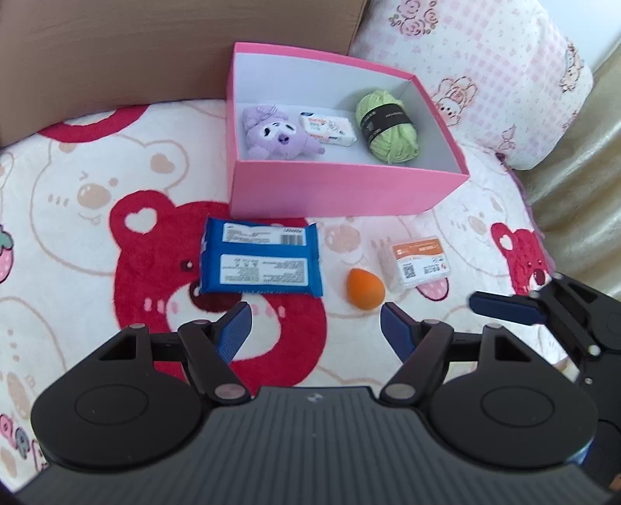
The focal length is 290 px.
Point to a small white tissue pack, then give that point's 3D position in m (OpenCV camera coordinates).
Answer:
(328, 128), at (0.023, -0.157, 0.395)

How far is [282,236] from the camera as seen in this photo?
0.311 m

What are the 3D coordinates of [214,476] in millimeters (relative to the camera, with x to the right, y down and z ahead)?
(-17, 41, 35)

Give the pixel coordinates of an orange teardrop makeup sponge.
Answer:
[366, 289]

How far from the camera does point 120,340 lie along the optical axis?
0.076 meters

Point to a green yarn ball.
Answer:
(388,126)

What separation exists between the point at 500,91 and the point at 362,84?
30.2cm

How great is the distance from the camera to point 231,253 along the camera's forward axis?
288 millimetres

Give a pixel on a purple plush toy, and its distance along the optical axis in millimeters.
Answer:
(276, 136), 341 millimeters

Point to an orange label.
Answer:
[417,266]

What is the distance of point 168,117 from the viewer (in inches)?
13.59

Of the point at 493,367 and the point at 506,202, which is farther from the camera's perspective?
the point at 506,202

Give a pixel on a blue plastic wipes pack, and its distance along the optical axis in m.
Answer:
(261,261), 0.293 m

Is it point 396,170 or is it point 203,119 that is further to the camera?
point 203,119

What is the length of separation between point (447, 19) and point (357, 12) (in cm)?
14.4

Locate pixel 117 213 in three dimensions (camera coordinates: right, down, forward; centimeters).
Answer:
(-22.5, -3.0, 27.8)

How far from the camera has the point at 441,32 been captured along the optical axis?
332 millimetres

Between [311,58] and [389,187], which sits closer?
[389,187]

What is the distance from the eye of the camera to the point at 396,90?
1.379 feet

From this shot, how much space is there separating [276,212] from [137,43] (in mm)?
291

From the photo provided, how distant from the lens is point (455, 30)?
1.073 ft

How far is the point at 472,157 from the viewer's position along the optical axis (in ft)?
1.740

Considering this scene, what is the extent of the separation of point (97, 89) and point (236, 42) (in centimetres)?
20.6
